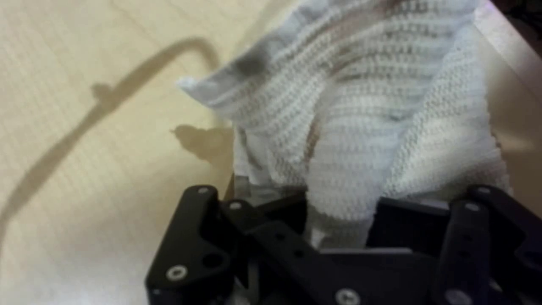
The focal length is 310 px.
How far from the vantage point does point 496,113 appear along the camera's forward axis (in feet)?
0.515

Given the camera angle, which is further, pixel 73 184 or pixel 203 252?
pixel 73 184

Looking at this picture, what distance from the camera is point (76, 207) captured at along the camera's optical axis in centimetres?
15.6

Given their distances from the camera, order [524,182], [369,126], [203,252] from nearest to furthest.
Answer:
[203,252] → [369,126] → [524,182]

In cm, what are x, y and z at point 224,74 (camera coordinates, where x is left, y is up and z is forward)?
(2.2, 3.6, 14.1)

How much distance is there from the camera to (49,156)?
0.161 metres

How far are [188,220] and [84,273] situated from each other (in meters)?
0.084

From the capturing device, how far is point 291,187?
0.143 meters

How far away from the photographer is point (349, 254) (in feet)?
0.304

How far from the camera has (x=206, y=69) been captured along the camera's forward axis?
0.544ft

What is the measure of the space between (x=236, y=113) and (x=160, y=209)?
6.1 centimetres

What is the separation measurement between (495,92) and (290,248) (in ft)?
0.470

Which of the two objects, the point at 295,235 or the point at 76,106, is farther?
the point at 76,106

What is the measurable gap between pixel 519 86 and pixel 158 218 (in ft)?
0.637

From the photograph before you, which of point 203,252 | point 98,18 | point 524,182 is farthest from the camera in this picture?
point 98,18

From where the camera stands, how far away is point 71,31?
0.568 feet

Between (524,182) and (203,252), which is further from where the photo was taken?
(524,182)

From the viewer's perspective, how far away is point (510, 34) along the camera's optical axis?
164 millimetres

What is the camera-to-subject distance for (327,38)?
0.129m

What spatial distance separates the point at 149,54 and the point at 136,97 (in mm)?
25

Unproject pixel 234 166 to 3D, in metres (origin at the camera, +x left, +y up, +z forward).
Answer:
(0.019, -0.006, 0.153)

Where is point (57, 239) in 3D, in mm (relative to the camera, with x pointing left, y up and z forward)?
(106, -42, 153)

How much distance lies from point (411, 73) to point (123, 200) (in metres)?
0.143
